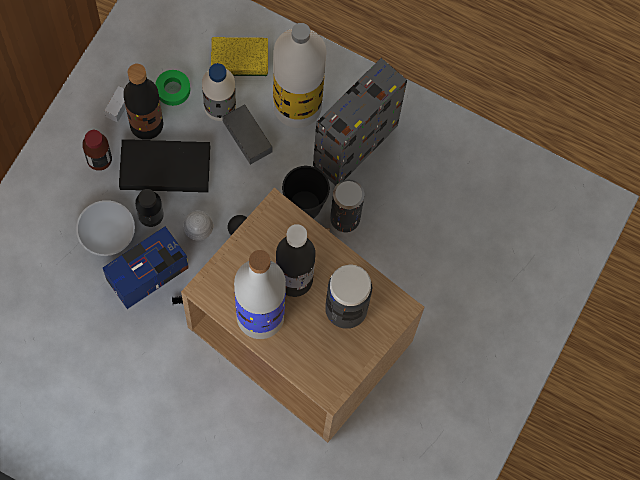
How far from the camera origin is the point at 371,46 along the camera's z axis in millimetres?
3797

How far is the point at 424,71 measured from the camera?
3782mm

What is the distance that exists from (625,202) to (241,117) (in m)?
0.699

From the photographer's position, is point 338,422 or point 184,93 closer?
point 338,422

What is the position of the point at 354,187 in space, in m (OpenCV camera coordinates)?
(0.058, -0.089, 2.716)

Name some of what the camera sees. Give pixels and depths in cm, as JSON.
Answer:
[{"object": "bottle", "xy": [142, 104], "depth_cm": 273.2}]

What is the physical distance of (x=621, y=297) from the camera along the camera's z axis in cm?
362.8

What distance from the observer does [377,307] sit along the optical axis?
2.560 m

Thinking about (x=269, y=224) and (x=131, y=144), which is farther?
(x=131, y=144)

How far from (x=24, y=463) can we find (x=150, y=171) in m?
0.549

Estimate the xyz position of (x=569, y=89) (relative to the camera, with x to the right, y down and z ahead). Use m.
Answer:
(0.585, -0.353, 3.779)

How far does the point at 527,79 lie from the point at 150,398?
57.38 inches

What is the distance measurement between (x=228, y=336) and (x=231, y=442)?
0.595ft

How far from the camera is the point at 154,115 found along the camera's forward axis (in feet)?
9.146

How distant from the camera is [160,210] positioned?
2780 millimetres

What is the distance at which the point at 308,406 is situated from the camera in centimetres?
272.4

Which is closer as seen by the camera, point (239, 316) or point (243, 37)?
point (239, 316)

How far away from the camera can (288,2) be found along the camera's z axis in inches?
150.59
